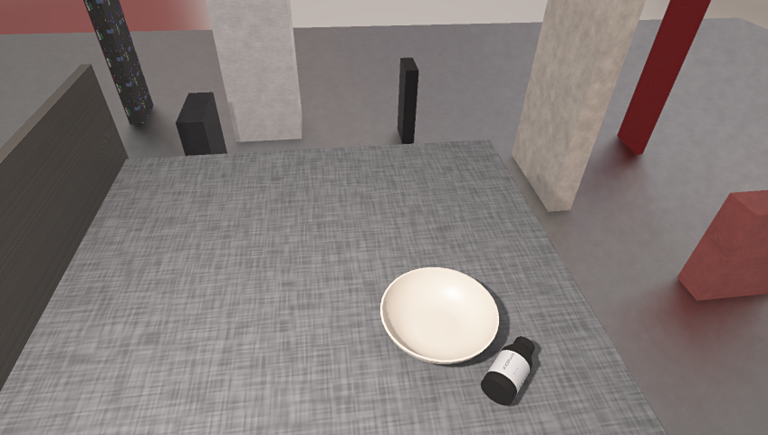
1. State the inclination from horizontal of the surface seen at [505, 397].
89°
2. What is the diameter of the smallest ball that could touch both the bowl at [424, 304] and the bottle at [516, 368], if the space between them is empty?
0.019 m
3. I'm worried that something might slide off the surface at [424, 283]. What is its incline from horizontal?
51°
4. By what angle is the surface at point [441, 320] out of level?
0°
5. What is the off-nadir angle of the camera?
50°
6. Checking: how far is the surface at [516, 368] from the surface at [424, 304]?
0.186 m
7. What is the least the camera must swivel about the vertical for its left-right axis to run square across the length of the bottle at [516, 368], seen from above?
36°
